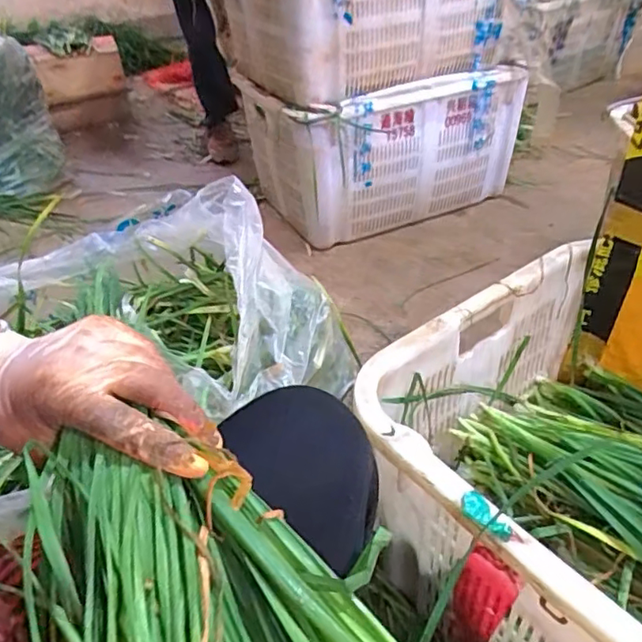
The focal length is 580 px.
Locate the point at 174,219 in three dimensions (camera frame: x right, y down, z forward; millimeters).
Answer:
(-194, -134, 772)

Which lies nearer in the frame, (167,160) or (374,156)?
(374,156)

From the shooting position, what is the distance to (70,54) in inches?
91.32

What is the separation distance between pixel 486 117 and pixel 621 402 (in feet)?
3.11

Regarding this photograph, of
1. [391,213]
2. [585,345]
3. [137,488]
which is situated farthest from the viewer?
[391,213]

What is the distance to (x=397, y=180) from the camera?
1.49m

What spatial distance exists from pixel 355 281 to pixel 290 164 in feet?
1.09

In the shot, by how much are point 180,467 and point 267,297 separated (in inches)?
13.06

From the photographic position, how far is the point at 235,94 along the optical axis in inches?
80.05

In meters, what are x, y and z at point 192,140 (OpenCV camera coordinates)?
(-0.508, -0.714, 2.312)

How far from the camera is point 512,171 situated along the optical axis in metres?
2.02

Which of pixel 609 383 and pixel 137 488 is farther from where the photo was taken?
pixel 609 383

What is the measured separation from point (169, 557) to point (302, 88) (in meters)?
1.17

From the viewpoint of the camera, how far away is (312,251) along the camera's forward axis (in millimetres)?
1550

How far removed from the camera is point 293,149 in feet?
4.56

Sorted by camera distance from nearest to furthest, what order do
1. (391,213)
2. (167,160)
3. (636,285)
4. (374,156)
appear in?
(636,285) < (374,156) < (391,213) < (167,160)

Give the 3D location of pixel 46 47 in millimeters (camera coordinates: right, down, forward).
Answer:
(-1100, -1097, 2341)

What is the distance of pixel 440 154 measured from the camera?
1.52 m

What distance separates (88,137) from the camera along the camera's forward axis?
2.48 meters

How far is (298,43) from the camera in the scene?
1193 millimetres

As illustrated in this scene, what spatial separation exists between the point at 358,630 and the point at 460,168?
147.5 centimetres

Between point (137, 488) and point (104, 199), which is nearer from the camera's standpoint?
point (137, 488)

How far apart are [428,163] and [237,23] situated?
577 mm
